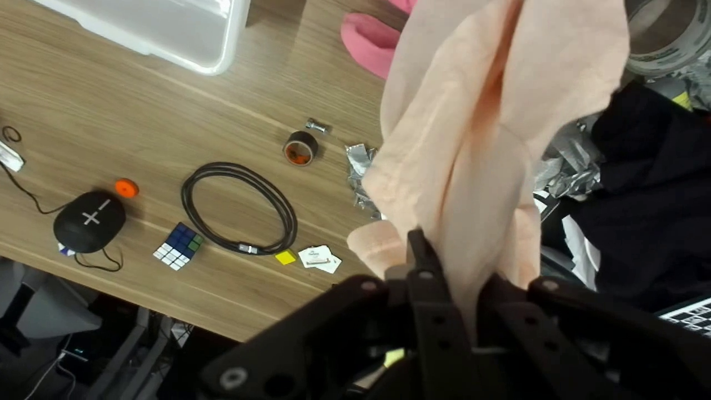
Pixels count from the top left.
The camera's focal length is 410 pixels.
> depth of the black cloth at pixel (650, 206)
Measure in millimetres.
Seen from the camera, the black cloth at pixel (650, 206) lies at a depth of 475 mm.
> Camera-to-black speaker at pixel (89, 221) range? Measure in millimetres.
Along the camera's viewing axis, the black speaker at pixel (89, 221) is 763 mm out.
> Figure out whether the spot at pixel (419, 299) or the puzzle cube at pixel (179, 246) is nearer the camera.
Between the puzzle cube at pixel (179, 246) and the spot at pixel (419, 299), the one that comes first in depth is the spot at pixel (419, 299).
